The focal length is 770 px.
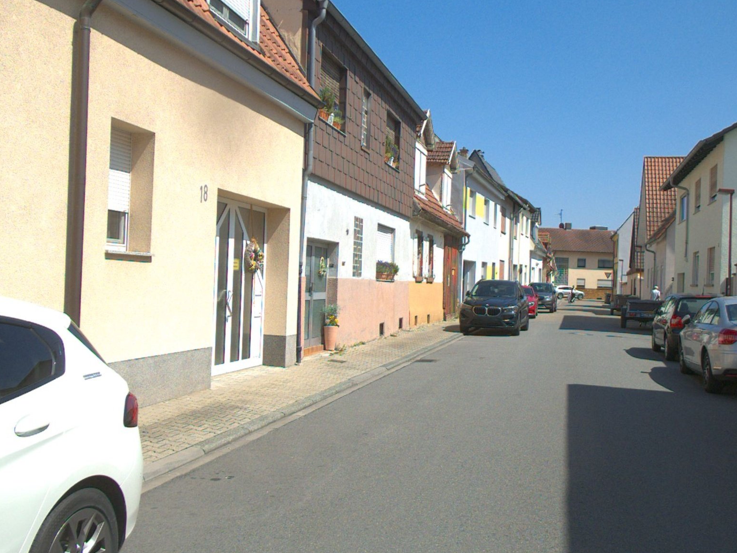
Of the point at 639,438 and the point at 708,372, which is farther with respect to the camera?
the point at 708,372

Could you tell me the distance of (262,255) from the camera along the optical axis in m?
12.2

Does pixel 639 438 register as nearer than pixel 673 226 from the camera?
Yes

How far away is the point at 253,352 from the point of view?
481 inches

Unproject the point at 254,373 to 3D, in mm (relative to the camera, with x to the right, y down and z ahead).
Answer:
(-1703, 1389, 11586)

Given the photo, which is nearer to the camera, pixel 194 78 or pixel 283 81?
pixel 194 78

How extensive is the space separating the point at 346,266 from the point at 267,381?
551 centimetres

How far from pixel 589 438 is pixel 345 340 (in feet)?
28.6

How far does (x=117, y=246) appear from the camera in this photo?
8416 millimetres

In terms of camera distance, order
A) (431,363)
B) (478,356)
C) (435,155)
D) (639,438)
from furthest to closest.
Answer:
1. (435,155)
2. (478,356)
3. (431,363)
4. (639,438)

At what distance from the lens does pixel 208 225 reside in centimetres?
978

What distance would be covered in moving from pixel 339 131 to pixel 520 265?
39564 mm

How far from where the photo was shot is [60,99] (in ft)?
22.4

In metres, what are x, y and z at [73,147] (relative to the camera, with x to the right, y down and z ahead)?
(-2.70, -1.13, 7.05)

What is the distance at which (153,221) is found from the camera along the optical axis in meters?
8.53

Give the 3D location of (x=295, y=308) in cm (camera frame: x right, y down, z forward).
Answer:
(-122, 50, 1287)

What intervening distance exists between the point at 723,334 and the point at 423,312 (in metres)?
13.4

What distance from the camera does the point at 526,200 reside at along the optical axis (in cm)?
5007

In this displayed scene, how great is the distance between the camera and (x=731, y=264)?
25.4m

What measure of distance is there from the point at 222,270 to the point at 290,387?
200cm

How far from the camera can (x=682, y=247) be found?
115ft

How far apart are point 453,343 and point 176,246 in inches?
459

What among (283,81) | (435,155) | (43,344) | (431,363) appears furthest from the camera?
(435,155)
